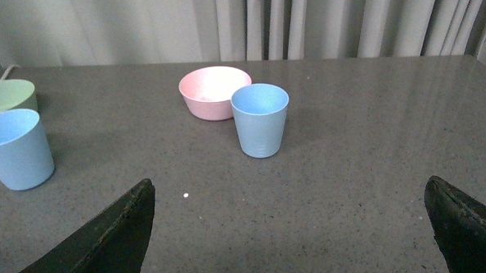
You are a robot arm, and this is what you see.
how much do we shift the wrist sideways to center the fingers on the cup at column 260, row 104
Give it in centimeters. A rough figure will do.
Answer:
1cm left
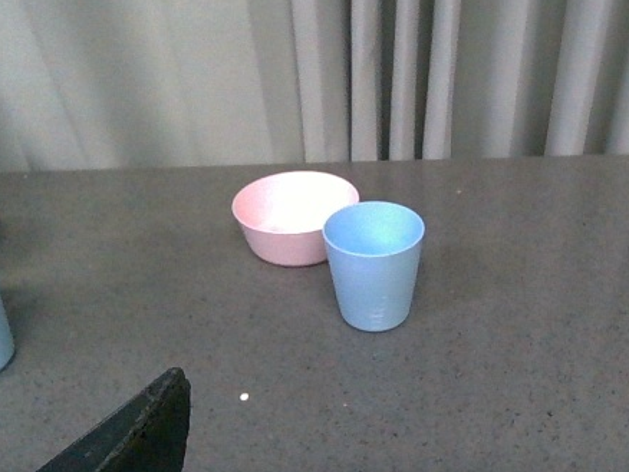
how much do we shift the wrist sideways to center the fingers on the cup at column 374, row 238
Give it in centimeters. A rough figure will do.
Answer:
1cm left
